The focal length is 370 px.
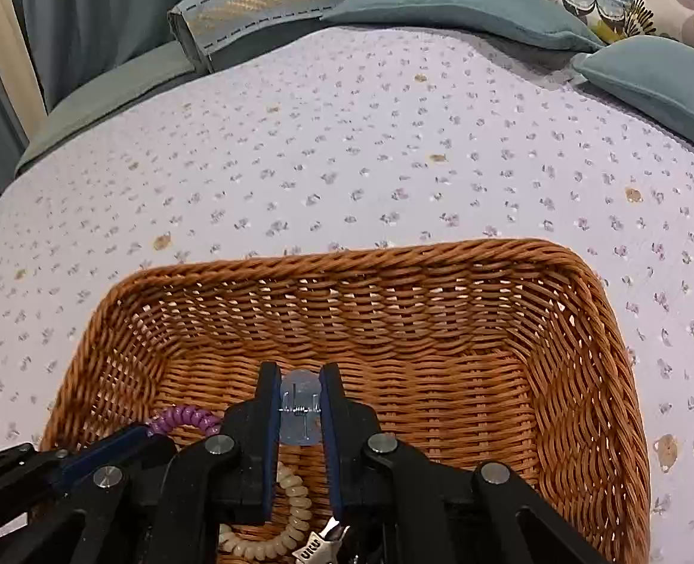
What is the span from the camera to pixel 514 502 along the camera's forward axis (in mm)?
60

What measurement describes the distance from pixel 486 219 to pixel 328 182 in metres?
0.15

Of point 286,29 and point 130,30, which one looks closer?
point 286,29

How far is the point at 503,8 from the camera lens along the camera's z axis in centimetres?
43.1

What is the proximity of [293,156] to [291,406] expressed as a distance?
0.33 metres

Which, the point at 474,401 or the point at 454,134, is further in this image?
the point at 454,134

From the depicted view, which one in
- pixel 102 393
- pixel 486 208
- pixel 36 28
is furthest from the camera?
pixel 36 28

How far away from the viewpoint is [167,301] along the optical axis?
0.21 m

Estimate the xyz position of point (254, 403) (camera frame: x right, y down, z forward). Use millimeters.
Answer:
(-25, 34, 97)

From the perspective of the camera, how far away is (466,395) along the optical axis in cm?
18.3

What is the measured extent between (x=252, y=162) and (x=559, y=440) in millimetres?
387

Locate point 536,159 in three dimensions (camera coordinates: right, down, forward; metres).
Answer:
(0.206, -0.128, 0.340)

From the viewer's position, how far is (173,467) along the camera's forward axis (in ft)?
0.21

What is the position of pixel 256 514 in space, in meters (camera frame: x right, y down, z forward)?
(-0.017, 0.048, 0.063)

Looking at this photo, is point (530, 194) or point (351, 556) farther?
point (530, 194)

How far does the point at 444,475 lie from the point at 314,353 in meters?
0.15

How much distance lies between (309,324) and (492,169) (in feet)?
0.84

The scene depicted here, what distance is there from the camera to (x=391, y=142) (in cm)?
38.5

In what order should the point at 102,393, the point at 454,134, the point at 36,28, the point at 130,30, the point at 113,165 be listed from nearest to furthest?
the point at 102,393 < the point at 454,134 < the point at 113,165 < the point at 36,28 < the point at 130,30

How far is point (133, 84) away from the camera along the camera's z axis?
978 millimetres

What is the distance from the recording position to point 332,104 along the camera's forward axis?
47.4 cm

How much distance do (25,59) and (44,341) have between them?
186.3cm

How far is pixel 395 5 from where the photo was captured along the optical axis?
601 mm
